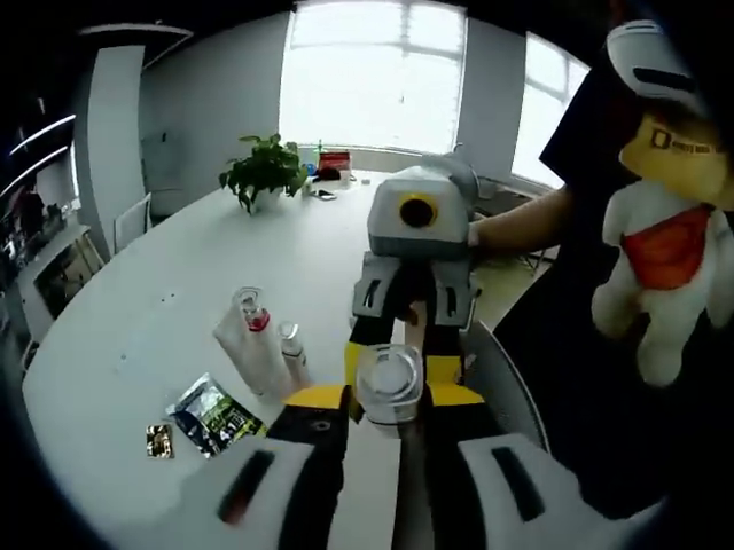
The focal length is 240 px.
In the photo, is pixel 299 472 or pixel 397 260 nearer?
pixel 299 472

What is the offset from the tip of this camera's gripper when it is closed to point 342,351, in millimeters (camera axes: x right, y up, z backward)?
(-51, -93, -305)

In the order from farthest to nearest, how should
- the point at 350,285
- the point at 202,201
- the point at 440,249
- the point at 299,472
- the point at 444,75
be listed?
1. the point at 444,75
2. the point at 202,201
3. the point at 350,285
4. the point at 440,249
5. the point at 299,472

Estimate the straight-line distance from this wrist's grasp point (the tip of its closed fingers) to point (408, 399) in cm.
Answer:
4.0

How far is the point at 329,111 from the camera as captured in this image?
1985mm

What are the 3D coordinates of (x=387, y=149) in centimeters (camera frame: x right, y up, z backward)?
(15.4, 122.6, -216.0)

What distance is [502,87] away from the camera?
156.8 centimetres

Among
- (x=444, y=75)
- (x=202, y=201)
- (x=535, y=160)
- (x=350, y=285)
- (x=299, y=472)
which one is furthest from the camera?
(x=535, y=160)

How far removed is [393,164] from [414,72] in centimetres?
100.7

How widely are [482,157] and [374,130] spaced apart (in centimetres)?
110.5

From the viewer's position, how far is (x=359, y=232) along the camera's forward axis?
0.86 metres

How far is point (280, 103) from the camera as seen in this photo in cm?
190.3

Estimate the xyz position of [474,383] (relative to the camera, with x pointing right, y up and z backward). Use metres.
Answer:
(0.139, -0.148, -0.282)

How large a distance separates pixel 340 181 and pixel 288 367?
52.92 inches

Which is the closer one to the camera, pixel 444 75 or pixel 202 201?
pixel 202 201

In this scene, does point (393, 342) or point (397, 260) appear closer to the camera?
point (397, 260)

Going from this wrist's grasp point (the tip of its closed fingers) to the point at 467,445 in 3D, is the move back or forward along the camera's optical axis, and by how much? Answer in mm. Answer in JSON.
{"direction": "back", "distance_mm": 74}

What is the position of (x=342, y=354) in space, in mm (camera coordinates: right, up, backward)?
(-53, -148, -425)

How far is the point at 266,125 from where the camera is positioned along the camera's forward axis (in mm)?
2020

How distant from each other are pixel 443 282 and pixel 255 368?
0.26 m

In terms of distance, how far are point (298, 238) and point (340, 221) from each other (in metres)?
0.20

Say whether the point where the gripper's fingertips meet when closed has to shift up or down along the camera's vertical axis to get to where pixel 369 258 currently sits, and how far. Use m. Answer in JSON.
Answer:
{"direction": "up", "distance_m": 0.063}

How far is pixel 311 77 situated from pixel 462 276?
8.546 ft

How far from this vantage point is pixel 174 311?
44.3cm

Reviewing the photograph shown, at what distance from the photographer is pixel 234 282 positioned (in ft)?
1.83

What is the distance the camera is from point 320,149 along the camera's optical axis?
155.1 cm

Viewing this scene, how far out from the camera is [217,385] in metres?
0.32
